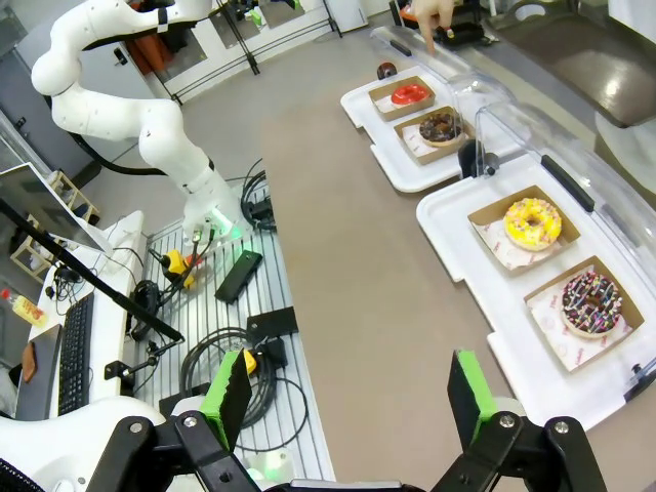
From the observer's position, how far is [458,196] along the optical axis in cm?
62.3

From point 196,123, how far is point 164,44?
1169mm

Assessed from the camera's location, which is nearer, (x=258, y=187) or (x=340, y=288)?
(x=340, y=288)

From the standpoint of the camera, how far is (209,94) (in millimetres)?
3784

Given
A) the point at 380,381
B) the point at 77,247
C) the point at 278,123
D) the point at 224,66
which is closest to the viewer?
the point at 380,381

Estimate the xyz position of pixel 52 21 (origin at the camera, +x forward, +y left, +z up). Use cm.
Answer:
(263.2, 303.9, 258.1)

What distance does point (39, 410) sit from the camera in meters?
0.801

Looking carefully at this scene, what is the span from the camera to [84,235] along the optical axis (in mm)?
868

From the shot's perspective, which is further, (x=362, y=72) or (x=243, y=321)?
(x=362, y=72)

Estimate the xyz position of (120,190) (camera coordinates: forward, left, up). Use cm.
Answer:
(333.3, 211.6, 66.2)

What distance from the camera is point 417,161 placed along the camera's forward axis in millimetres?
716

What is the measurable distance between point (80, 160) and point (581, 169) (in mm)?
5363

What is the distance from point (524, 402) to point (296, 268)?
0.445 m

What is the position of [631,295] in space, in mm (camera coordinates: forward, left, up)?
(412, -445, -59)

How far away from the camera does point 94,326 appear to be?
0.927 m

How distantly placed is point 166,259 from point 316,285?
50.6 centimetres

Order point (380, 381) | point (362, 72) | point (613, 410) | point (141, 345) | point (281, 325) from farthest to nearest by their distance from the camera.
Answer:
point (362, 72) → point (141, 345) → point (281, 325) → point (380, 381) → point (613, 410)

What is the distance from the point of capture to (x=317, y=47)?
3535 millimetres

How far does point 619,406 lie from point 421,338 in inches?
11.78

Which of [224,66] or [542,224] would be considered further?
[224,66]

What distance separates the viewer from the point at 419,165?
71.7 cm

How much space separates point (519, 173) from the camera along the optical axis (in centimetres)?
60.6

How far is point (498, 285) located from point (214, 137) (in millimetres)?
2968
